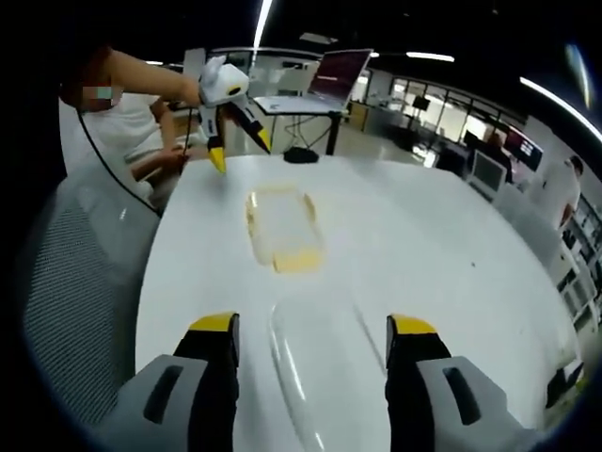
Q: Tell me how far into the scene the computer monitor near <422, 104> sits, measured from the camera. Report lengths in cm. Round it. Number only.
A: 330
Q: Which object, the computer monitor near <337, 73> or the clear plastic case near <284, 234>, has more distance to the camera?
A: computer monitor
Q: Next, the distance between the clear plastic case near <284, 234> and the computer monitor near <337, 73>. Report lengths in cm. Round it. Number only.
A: 63
